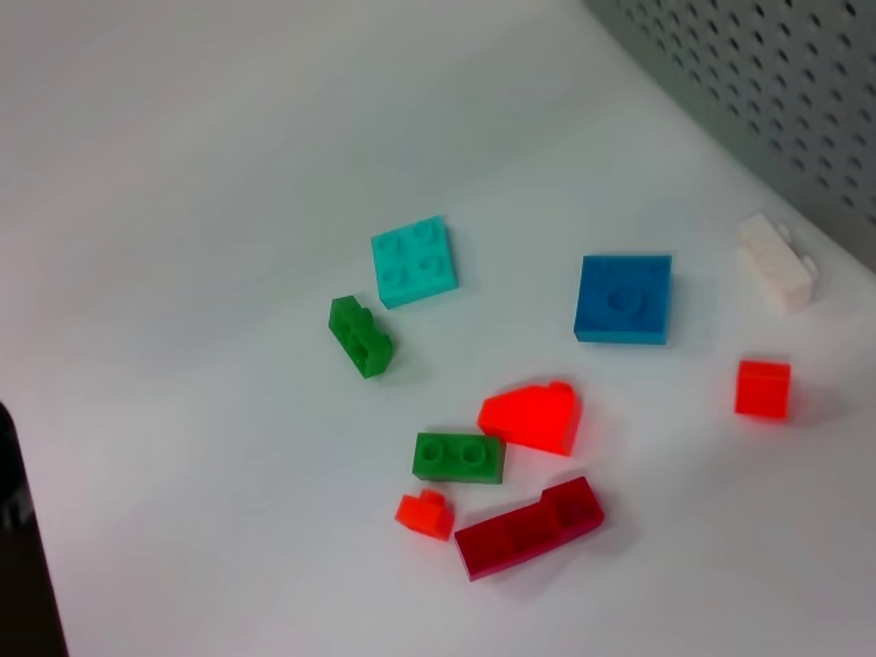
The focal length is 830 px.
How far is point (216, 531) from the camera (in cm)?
32.7
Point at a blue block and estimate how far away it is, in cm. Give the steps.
Position in the image: (624, 293)
Endpoints: (579, 297), (669, 300)
Size in the image = sqrt((669 - 579)^2 + (300 - 297)^2) = 90 px
True size: about 3.2 cm
Depth = focal length * true size / size in the image = 830 * 3.2 / 90 = 29.5 cm
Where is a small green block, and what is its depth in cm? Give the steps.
Position in the image: (445, 457)
Endpoints: (415, 456), (503, 460)
Size in the image = sqrt((503 - 415)^2 + (460 - 456)^2) = 88 px
True size: about 3.2 cm
Depth = focal length * true size / size in the image = 830 * 3.2 / 88 = 30.2 cm
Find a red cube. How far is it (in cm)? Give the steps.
Position in the image: (761, 382)
Endpoints: (760, 417), (765, 363)
Size in the image = sqrt((765 - 760)^2 + (417 - 363)^2) = 54 px
True size: about 1.7 cm
Depth = focal length * true size / size in the image = 830 * 1.7 / 54 = 26.1 cm
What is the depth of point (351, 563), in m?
0.304
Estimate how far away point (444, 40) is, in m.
0.396
